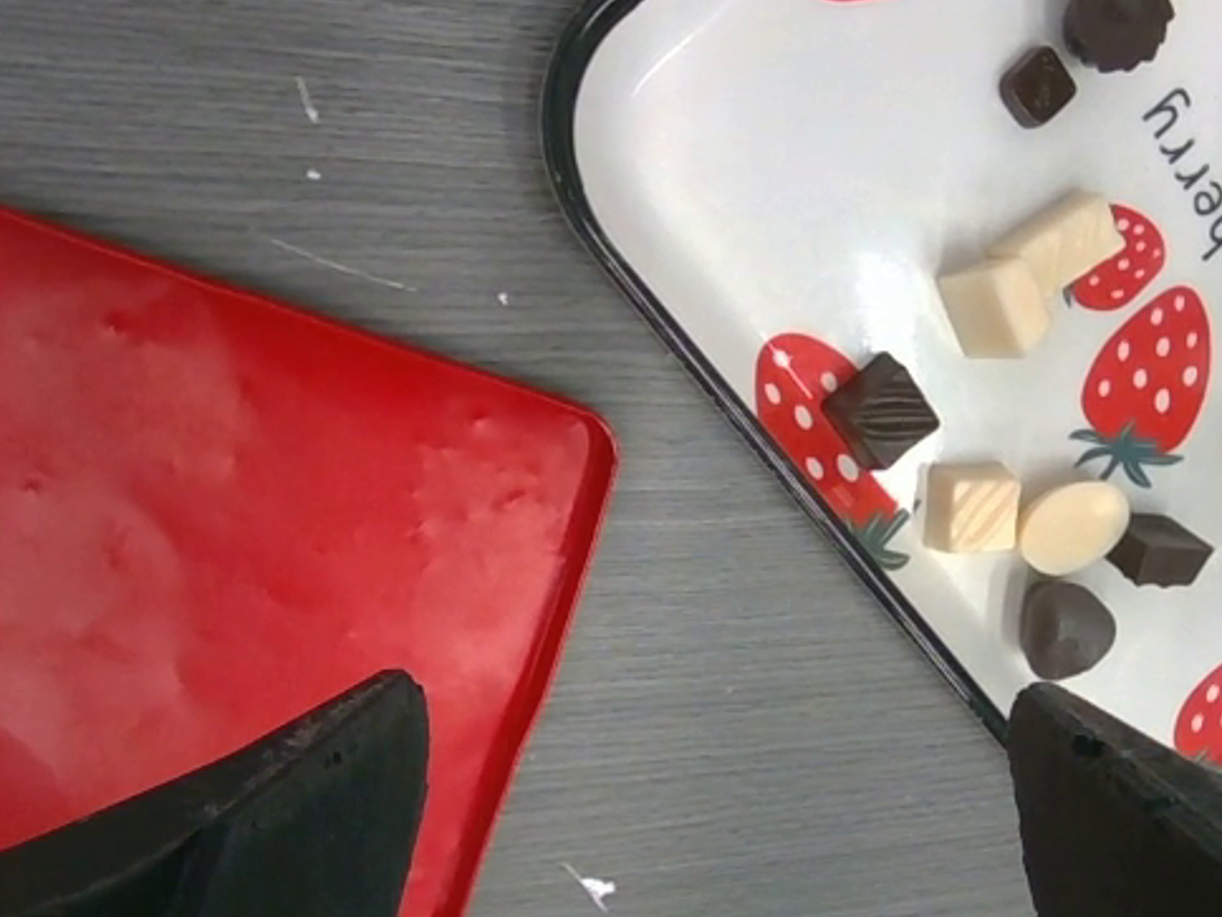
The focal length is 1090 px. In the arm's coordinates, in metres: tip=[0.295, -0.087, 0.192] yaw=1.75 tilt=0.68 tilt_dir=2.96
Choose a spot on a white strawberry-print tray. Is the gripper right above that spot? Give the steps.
White strawberry-print tray: pixel (796, 160)
Spot straight below the gripper: (552, 486)
Error right in the picture: about 0.070 m
Error up in the picture: about 0.091 m
Picture right, in the arm's axes = (cos(yaw), sin(yaw)) = (cos(1.75), sin(1.75)) = (-0.178, 0.984)
Picture up, in the arm's axes = (-sin(yaw), cos(yaw)) = (-0.984, -0.178)
Move = error right * picture right + error up * picture up = 0.070 * (-0.178, 0.984) + 0.091 * (-0.984, -0.178) = (-0.102, 0.053) m
Target = tip + move = (0.295, -0.087) + (-0.102, 0.053) = (0.193, -0.034) m
Distance to move = sqrt((-0.102)^2 + 0.053^2) = 0.115 m
Lined up (within 0.02 m)? 0.115 >= 0.02, so no
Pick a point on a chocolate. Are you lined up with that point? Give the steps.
Chocolate: pixel (884, 418)
Spot straight below the gripper: (552, 486)
Error right in the picture: about 0.095 m
Error up in the picture: about 0.019 m
Picture right, in the arm's axes = (cos(yaw), sin(yaw)) = (cos(1.75), sin(1.75)) = (-0.178, 0.984)
Picture up, in the arm's axes = (-sin(yaw), cos(yaw)) = (-0.984, -0.178)
Move = error right * picture right + error up * picture up = 0.095 * (-0.178, 0.984) + 0.019 * (-0.984, -0.178) = (-0.036, 0.090) m
Target = tip + move = (0.295, -0.087) + (-0.036, 0.090) = (0.259, 0.003) m
Distance to move = sqrt((-0.036)^2 + 0.090^2) = 0.097 m
Lined up (within 0.02 m)? 0.097 >= 0.02, so no
